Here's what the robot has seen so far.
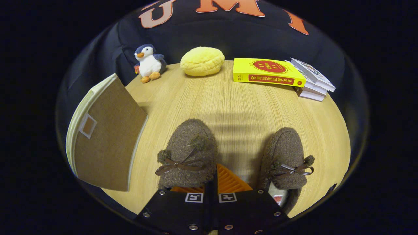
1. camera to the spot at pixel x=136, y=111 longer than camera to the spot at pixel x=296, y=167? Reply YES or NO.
YES
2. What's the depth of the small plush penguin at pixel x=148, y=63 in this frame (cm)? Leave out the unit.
35.8
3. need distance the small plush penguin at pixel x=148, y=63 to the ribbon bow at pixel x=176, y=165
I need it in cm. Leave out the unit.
50.8
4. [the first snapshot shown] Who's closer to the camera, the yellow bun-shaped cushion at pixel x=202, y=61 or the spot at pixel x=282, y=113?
spot at pixel x=282, y=113
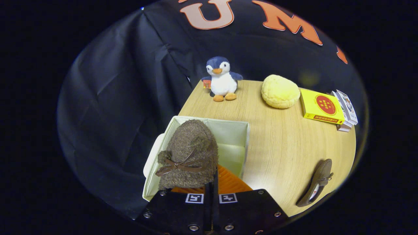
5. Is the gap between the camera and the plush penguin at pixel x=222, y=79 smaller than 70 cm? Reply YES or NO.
YES
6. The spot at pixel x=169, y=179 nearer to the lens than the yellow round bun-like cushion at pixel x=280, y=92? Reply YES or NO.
YES
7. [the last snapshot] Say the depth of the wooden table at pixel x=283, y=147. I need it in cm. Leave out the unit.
30.8
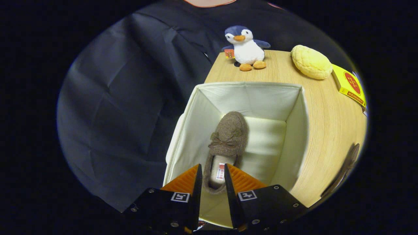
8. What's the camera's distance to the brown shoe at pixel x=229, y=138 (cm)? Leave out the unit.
23.4
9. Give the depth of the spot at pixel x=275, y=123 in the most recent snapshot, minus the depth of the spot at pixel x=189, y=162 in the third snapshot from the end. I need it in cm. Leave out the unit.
13.8
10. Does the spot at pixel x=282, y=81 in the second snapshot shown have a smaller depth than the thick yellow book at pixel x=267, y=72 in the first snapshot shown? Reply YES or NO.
NO
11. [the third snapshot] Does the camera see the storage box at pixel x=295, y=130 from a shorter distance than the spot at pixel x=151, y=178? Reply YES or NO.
YES
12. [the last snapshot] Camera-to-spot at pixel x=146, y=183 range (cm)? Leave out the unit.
47.0
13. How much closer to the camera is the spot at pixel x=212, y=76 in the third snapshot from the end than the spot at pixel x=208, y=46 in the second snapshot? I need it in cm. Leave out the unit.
18.0
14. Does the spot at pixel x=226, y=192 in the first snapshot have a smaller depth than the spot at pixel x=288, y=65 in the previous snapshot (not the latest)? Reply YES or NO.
YES
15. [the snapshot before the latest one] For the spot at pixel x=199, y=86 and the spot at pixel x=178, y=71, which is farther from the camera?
spot at pixel x=178, y=71
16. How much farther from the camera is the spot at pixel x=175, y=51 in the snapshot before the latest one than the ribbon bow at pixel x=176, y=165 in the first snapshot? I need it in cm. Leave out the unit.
51.1
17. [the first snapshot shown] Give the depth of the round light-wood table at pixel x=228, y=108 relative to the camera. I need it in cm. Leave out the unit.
27.5
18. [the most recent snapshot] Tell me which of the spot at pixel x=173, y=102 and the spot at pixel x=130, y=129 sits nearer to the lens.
spot at pixel x=130, y=129
